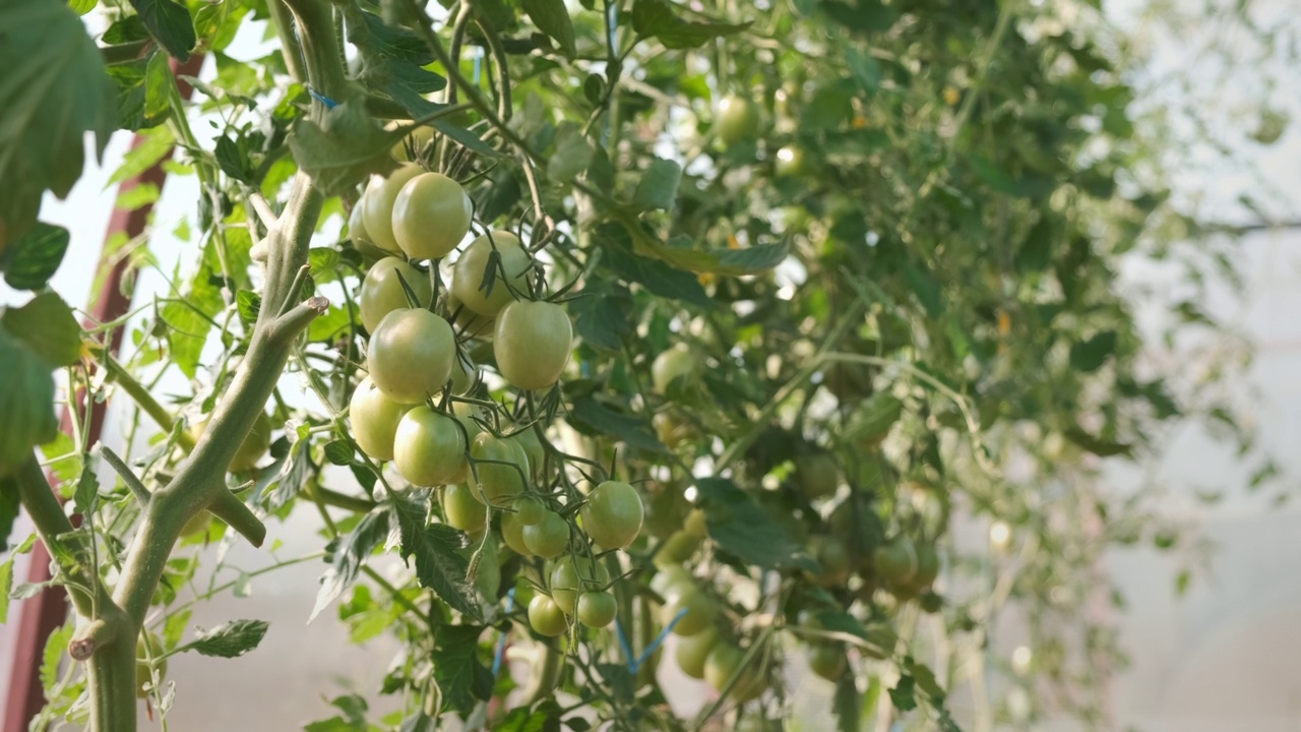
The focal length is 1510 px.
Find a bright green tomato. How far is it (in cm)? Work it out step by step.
Pixel: (412, 355)
Edge pixels: (397, 402), (424, 310)
Span in the image = sqrt((424 - 397)^2 + (402 - 310)^2) = 96 px
Real span: about 3.4 cm
Distance from the camera = focal length * real span / span in the image = 1510 * 3.4 / 96 = 53.5 cm
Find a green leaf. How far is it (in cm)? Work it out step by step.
Pixel: (436, 556)
Edge pixels: (398, 499), (478, 619)
Span in the image = sqrt((478 - 398)^2 + (619 - 499)^2) = 144 px
Real span: about 6.0 cm
Distance from the camera = focal length * real span / span in the image = 1510 * 6.0 / 144 = 62.9 cm
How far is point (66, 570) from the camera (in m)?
0.57
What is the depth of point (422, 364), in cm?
54.2
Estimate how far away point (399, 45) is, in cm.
62.0
